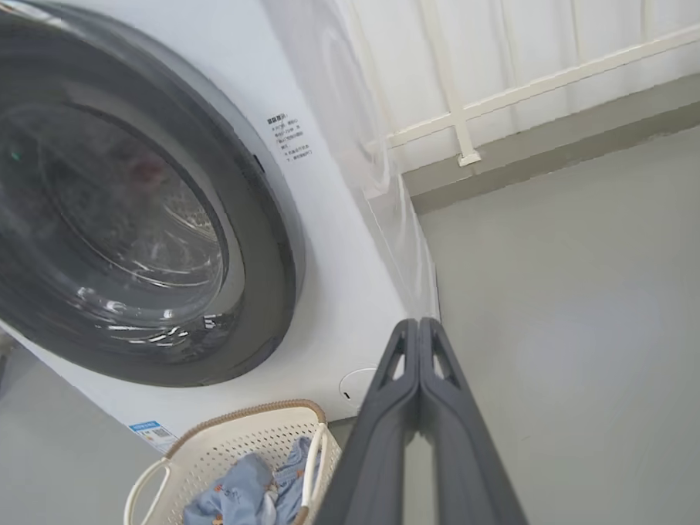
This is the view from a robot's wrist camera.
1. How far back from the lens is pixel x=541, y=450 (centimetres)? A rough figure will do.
Looking through the camera, pixel x=541, y=450 is about 48 cm away.
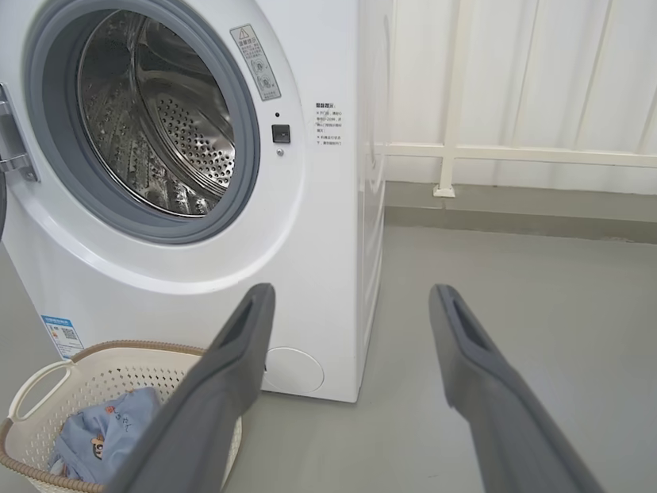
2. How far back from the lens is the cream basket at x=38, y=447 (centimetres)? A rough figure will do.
Looking through the camera, the cream basket at x=38, y=447 is about 53 cm away.
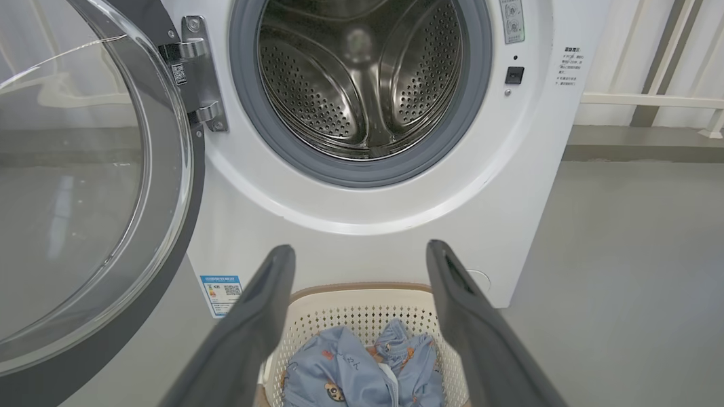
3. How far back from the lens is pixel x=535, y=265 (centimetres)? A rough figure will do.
Looking through the camera, pixel x=535, y=265 is about 77 cm away.
